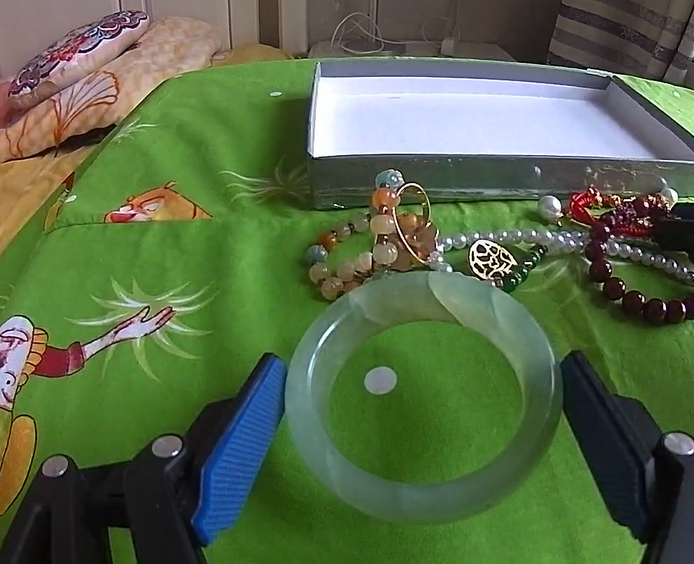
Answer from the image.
<question>i need the depth for the spot at (313, 464)
Measure in cm.</question>
<answer>about 10.4 cm</answer>
<question>What is the depth value of the spot at (667, 218) in cm?</question>
<answer>about 18.8 cm</answer>
<question>Would the spot at (597, 2) be farther from the viewpoint than the spot at (56, 248)? (yes/no)</question>
<answer>yes</answer>
<question>Which is nearer to the camera, would you say: the spot at (442, 553) or the spot at (638, 291)?</question>
<answer>the spot at (442, 553)</answer>
<question>i need the depth for the spot at (533, 185)
Measure in cm.</question>
<answer>about 22.6 cm</answer>
<question>Measure the straight-line distance from the spot at (638, 291) to the spot at (56, 248). Measure in cm.</question>
<answer>about 33.2 cm</answer>
<question>How far is the spot at (533, 185) away from the spot at (442, 553) in cm?</question>
<answer>about 19.7 cm</answer>
